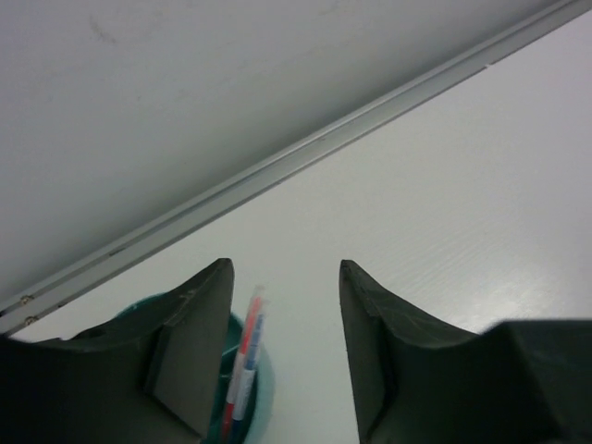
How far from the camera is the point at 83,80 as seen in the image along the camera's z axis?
1.025ft

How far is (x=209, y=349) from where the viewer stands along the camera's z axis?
10.9cm

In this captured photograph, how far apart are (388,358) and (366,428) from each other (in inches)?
1.38

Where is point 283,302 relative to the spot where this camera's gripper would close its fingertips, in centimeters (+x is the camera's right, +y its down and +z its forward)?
(-1.0, 6.3, 23.1)

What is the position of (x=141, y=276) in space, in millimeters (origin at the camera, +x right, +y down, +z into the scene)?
(-180, 56, 413)

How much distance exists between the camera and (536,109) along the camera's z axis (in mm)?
449

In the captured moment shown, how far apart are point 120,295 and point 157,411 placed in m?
0.378

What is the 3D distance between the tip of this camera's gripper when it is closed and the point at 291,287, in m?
0.242

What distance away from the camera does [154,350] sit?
6.8cm

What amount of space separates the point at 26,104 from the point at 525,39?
62.3cm

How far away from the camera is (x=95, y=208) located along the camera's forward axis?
0.424 m

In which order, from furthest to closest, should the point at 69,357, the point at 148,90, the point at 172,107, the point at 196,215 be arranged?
the point at 196,215 > the point at 172,107 > the point at 148,90 > the point at 69,357

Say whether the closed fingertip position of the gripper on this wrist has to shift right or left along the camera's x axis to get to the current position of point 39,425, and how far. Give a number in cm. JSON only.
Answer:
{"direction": "left", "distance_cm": 2.6}

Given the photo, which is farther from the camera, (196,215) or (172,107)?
(196,215)

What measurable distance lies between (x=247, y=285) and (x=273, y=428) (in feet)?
0.464

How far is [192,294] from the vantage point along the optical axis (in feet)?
0.337

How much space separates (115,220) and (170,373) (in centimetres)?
43.1

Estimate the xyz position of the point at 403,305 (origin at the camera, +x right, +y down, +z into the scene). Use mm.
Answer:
(27, 20, 93)

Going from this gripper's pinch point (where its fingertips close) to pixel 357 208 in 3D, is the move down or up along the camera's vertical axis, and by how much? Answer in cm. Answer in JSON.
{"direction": "up", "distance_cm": 3.8}

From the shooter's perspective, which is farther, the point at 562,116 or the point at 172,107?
the point at 562,116

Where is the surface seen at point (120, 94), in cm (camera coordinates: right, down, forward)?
(-16.9, -12.5, 33.9)

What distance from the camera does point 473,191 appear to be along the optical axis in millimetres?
411

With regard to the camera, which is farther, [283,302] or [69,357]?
[283,302]

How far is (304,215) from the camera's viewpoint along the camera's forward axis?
42.2cm

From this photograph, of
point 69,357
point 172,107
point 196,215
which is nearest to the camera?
point 69,357

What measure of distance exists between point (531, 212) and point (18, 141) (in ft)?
1.693

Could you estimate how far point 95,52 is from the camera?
30.0 cm
